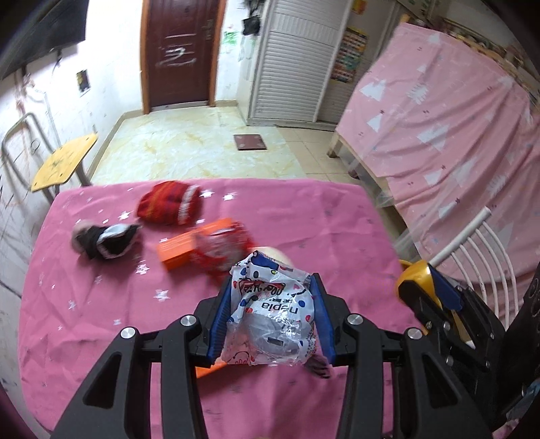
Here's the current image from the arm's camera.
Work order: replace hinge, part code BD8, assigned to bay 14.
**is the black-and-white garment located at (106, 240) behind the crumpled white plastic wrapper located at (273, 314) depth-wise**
yes

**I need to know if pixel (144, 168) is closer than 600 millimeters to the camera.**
no

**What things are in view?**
A crumpled wrapper in a black gripper, a pink floral cloth with a red bundle, a black-and-grey bundle and orange and red items on it, a folding chair, and doors behind.

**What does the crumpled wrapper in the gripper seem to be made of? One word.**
Plastic

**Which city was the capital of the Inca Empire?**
Cusco was the capital of the Inca Empire.

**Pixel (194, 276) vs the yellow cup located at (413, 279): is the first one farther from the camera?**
yes

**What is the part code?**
The part code is BD8.

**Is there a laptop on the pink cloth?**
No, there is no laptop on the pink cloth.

